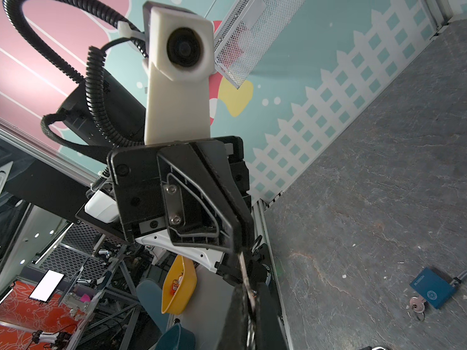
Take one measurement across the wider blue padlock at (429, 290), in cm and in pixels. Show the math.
Actual span ≈ 3.4 cm
Edges: (423, 297), (441, 278)
Span in the image = √((441 - 423)² + (297 - 278)²) = 26 px
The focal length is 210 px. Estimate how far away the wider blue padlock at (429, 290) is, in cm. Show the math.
Depth = focal length · actual span / span in the image = 210 · 3.4 / 26 = 27.5 cm
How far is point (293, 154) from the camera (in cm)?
74.2
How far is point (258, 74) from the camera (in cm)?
61.6
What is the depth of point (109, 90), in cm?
18.5
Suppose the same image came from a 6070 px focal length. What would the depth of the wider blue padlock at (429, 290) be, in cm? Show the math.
Depth = focal length · actual span / span in the image = 6070 · 3.4 / 26 = 793.8 cm
